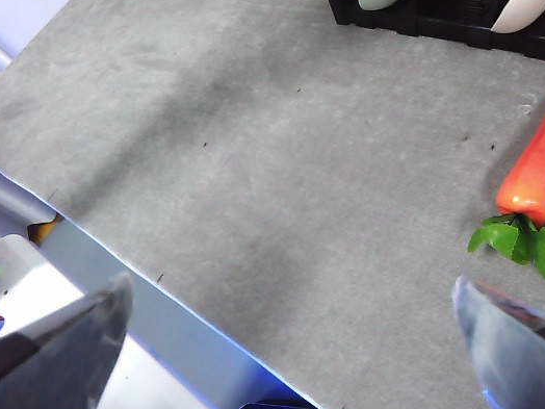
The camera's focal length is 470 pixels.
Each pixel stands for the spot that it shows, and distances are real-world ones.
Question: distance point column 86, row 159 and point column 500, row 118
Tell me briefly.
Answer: roughly 0.476 metres

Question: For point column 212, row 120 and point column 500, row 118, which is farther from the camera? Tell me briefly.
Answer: Farther: point column 212, row 120

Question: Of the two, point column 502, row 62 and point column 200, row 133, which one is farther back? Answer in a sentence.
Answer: My answer is point column 200, row 133.

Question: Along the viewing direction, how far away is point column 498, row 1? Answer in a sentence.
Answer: It's 0.402 metres away.

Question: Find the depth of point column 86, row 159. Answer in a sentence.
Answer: Point column 86, row 159 sits about 0.602 metres away.

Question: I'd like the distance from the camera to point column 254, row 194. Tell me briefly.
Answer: Around 0.471 metres.

